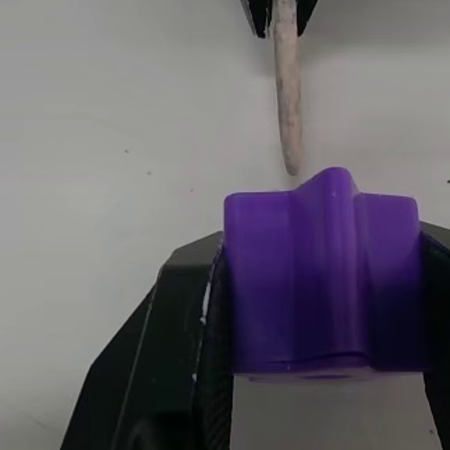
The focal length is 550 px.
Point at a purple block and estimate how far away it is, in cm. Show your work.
Position in the image: (321, 254)
Endpoints: (231, 281), (419, 266)
Apparent size = sqrt((419 - 231)^2 + (281 - 266)^2) = 189 px
Physical size ≈ 2.9 cm
Depth = focal length * physical size / apparent size = 550 * 2.9 / 189 = 8.4 cm
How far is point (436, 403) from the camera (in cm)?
7.9
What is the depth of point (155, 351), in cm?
6.4
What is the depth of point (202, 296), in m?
0.072
